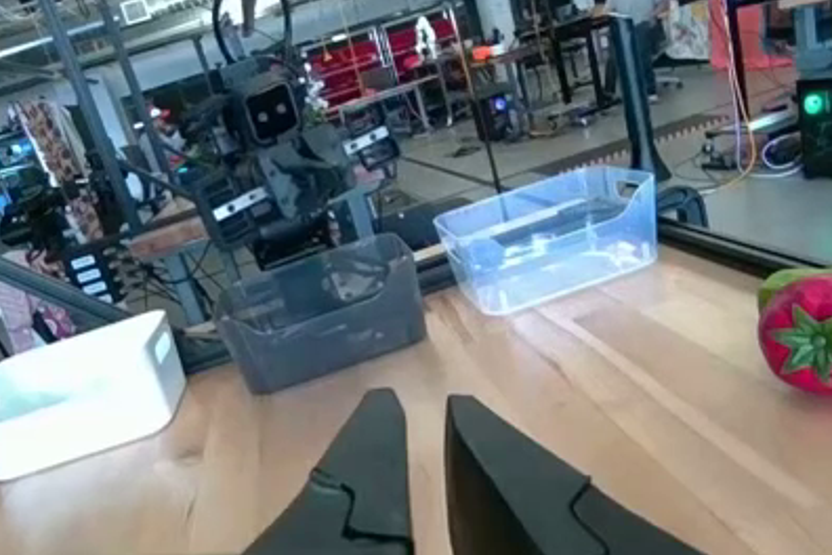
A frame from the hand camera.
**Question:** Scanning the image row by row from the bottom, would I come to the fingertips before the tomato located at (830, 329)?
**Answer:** Yes.

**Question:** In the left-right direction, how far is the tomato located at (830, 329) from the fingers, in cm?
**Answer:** Right by 24.0 centimetres.

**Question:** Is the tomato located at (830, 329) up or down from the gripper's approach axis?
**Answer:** Down.

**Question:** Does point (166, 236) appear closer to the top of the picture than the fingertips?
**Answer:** Yes.

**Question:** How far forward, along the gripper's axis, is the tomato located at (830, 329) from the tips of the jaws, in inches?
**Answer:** Around 9.8 inches.

